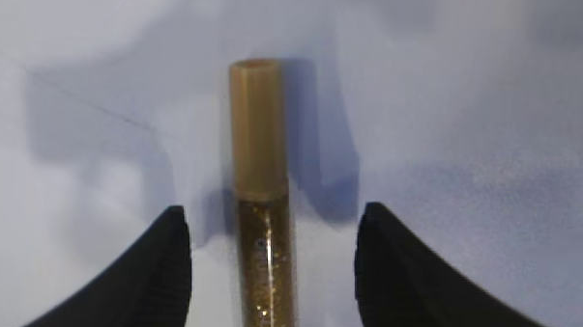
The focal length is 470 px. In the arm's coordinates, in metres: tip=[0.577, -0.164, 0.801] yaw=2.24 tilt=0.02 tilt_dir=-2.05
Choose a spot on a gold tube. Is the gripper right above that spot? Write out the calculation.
Gold tube: pixel (265, 234)
Spot straight below the gripper: (271, 218)
Error right in the picture ~ -0.002 m
Error up in the picture ~ -0.001 m
Picture right, in the arm's axes = (cos(yaw), sin(yaw)) = (cos(2.24), sin(2.24)) = (-0.620, 0.784)
Picture up, in the arm's axes = (-sin(yaw), cos(yaw)) = (-0.784, -0.620)
Move = error right * picture right + error up * picture up = -0.002 * (-0.620, 0.784) + (-0.001) * (-0.784, -0.620) = (0.002, -0.001) m
New position = tip + move = (0.577, -0.164) + (0.002, -0.001) = (0.579, -0.165) m
Length of the move = sqrt(0.002**2 + (-0.001)**2) = 0.002 m
Lined up (within 0.02 m)? 0.002 < 0.02, so yes
